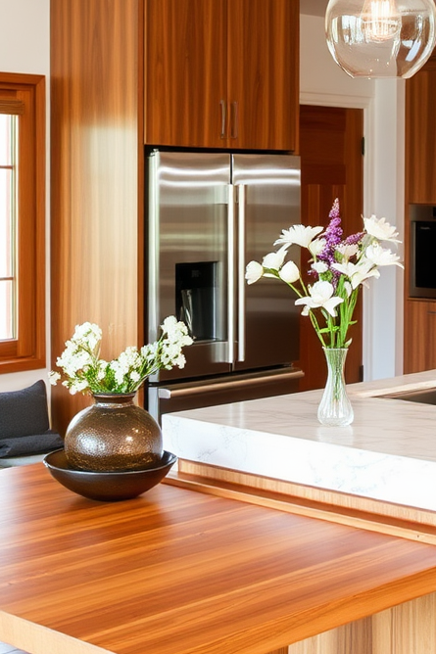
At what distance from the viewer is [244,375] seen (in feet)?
19.2

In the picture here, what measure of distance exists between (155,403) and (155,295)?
459 millimetres

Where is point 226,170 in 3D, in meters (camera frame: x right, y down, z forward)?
(0.04, -0.69, 5.63)

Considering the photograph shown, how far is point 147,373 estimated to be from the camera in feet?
9.37

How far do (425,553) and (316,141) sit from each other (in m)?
4.68

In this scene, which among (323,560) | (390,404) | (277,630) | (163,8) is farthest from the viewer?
(163,8)

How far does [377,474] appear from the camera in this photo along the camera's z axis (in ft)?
8.90

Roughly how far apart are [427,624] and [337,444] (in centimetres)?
42

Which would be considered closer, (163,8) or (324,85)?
(163,8)

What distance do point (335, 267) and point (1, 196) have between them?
9.96ft

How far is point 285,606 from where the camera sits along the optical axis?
2.04 metres

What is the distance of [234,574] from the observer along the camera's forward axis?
222 centimetres

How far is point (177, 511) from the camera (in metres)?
2.69

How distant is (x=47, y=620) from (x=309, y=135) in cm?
511

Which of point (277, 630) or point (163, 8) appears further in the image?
point (163, 8)

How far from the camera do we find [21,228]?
223 inches

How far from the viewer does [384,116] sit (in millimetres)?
7174

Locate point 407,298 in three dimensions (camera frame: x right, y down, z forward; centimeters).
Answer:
(105, -16, 714)

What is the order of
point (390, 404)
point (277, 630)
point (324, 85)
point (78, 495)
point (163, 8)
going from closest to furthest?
point (277, 630) < point (78, 495) < point (390, 404) < point (163, 8) < point (324, 85)

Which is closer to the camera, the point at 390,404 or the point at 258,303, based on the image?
the point at 390,404

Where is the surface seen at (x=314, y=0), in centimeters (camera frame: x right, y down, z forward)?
(47, -160, 624)

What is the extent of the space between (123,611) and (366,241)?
3.97ft

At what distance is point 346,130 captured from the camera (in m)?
7.03
